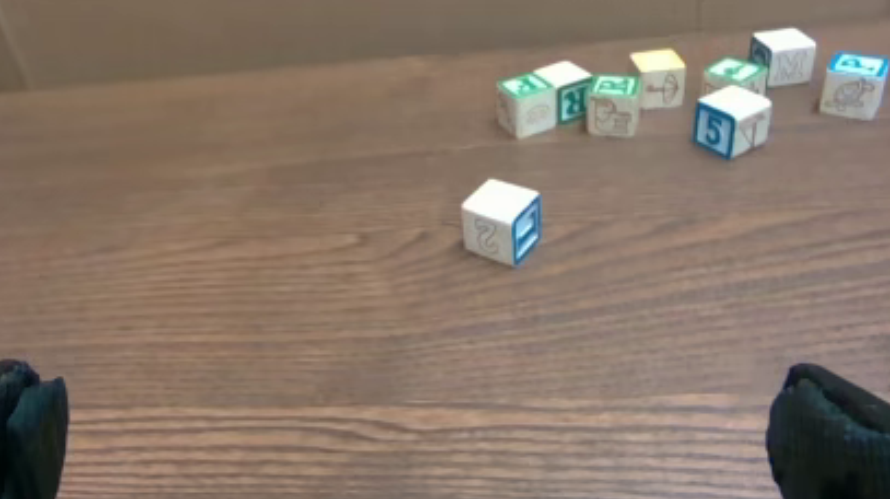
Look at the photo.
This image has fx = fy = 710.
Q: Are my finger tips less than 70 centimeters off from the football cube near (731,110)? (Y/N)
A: Y
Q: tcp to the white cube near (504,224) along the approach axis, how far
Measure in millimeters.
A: 231 millimeters
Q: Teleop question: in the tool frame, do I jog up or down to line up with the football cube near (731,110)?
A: Down
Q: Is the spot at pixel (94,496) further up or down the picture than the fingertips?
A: Down
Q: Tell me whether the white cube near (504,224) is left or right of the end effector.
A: Right
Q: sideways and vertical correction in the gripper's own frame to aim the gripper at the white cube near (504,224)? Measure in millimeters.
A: Right 56 millimeters, down 115 millimeters
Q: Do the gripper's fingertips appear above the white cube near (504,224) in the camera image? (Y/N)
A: N
